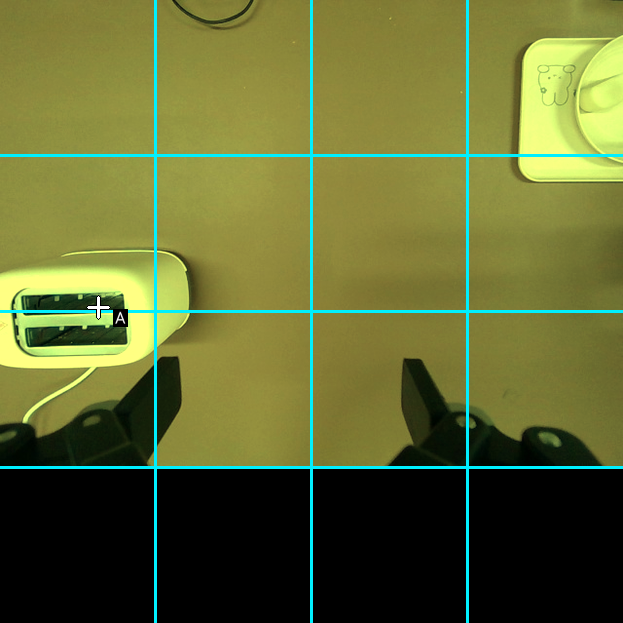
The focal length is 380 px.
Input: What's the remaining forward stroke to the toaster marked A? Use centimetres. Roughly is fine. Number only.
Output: 34
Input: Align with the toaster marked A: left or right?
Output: left
